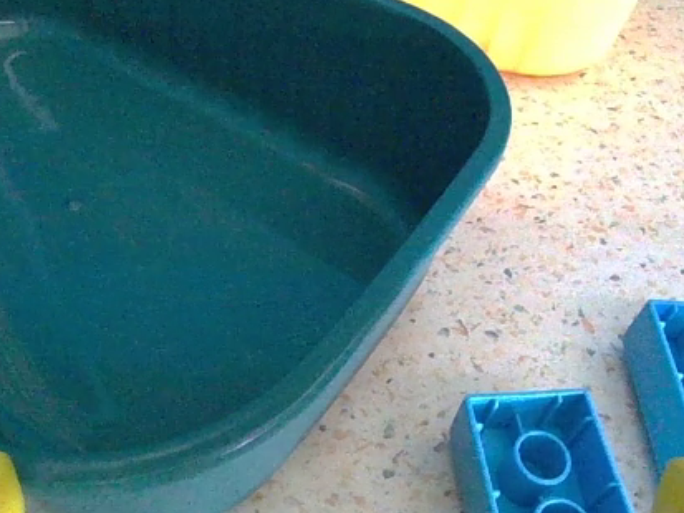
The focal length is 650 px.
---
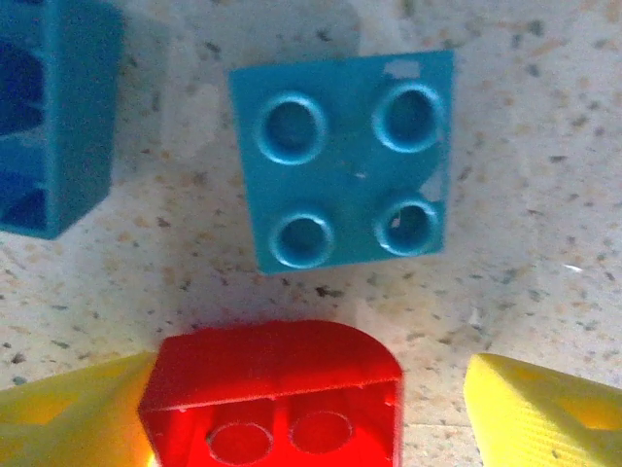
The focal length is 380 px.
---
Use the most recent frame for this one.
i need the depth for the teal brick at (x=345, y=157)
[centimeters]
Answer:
5.4 cm
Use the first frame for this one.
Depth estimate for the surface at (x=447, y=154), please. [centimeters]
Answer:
19.2 cm
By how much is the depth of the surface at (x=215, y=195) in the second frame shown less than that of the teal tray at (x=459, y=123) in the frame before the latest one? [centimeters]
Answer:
10.7 cm
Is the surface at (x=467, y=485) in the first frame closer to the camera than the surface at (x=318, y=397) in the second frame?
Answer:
Nope
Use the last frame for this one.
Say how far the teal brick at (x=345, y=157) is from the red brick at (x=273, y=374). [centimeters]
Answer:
4.3 cm
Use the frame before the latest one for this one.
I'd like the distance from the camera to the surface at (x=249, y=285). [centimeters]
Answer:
19.9 cm
